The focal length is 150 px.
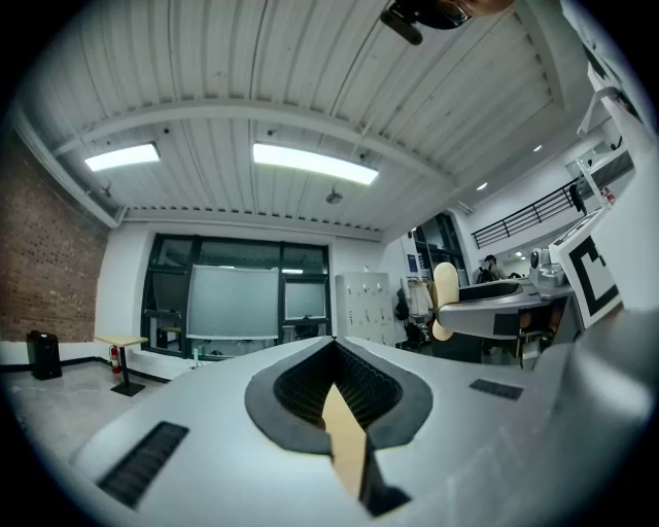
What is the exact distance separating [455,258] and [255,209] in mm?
5867

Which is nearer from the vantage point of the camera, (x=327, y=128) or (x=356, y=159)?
(x=327, y=128)

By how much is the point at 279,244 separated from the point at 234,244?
892mm

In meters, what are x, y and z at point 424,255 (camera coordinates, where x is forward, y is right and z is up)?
(4.102, 2.660, 0.246)

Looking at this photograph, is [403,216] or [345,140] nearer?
[345,140]

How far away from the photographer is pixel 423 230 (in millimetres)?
4379

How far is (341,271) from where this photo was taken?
3.06m

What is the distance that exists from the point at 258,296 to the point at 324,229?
1800 mm

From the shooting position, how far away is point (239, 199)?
2.23 metres

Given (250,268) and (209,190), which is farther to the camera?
(250,268)

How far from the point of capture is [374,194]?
2.38 metres

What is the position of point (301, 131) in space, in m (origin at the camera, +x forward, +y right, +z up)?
(1.334, -0.319, 1.396)

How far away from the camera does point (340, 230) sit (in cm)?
322.8

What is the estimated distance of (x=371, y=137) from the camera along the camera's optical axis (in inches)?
52.86

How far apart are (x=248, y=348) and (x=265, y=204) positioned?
2.48m

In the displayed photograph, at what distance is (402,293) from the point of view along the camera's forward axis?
3248 millimetres

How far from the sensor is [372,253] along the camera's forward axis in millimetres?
3413
